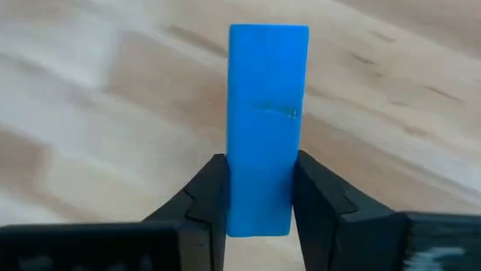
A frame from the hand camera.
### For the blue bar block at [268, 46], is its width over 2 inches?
No.

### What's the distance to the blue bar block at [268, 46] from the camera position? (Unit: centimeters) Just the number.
8.5

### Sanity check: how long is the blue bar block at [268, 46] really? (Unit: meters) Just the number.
0.070

